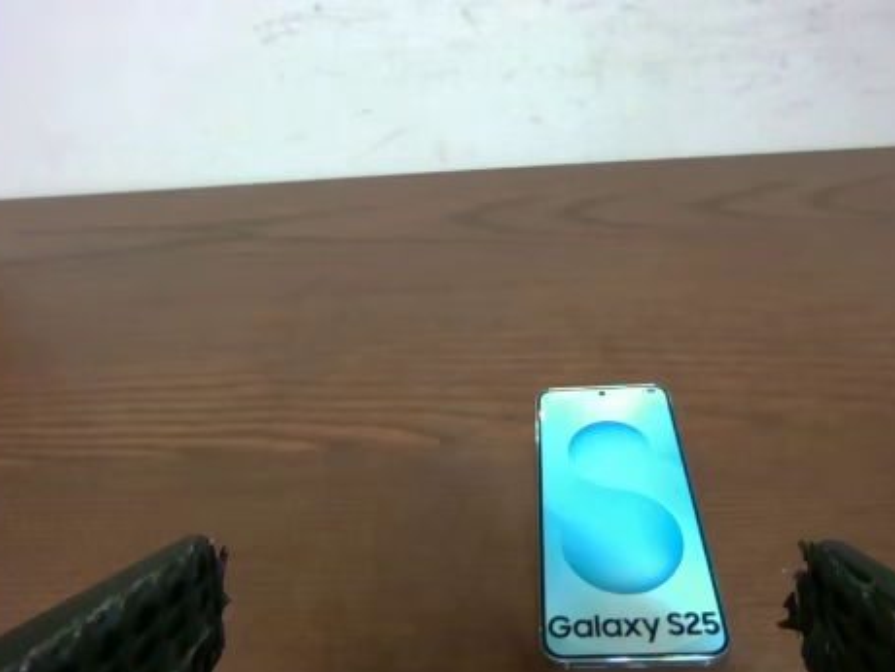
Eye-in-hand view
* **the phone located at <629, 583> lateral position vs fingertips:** Right by 49mm
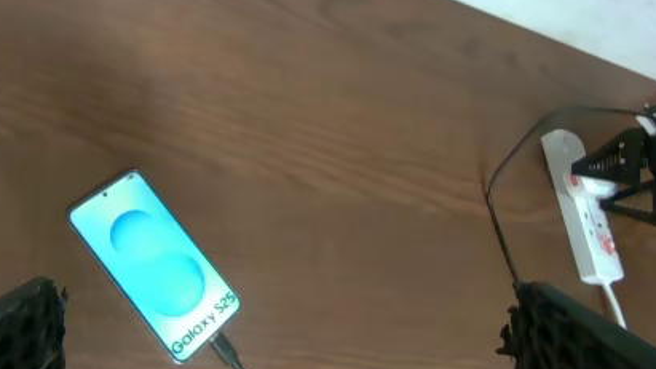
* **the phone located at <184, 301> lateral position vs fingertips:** Left by 80mm
